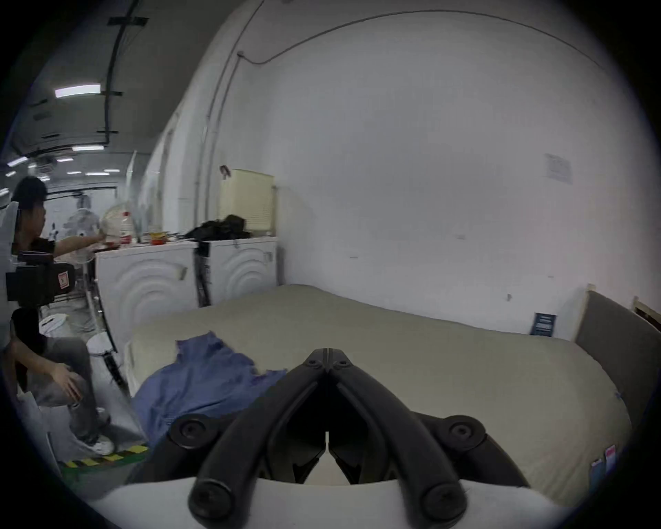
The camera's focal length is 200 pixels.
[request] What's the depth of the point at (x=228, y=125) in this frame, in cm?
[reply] 156.7 centimeters
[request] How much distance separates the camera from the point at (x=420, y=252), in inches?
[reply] 40.8 inches
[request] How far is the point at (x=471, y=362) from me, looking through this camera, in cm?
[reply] 55.5 centimeters
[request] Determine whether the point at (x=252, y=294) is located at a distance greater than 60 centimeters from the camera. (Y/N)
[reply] Y
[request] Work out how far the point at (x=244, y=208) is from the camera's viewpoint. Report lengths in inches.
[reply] 50.2 inches
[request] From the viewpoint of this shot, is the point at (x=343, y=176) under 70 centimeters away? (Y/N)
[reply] N
